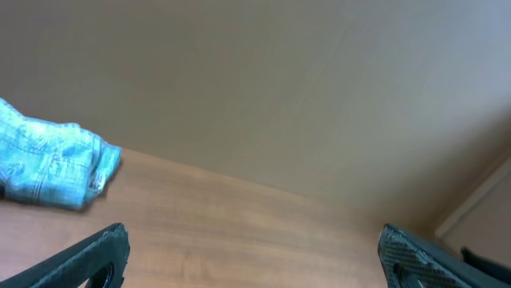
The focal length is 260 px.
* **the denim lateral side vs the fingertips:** Left
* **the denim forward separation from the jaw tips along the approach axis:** 273 millimetres
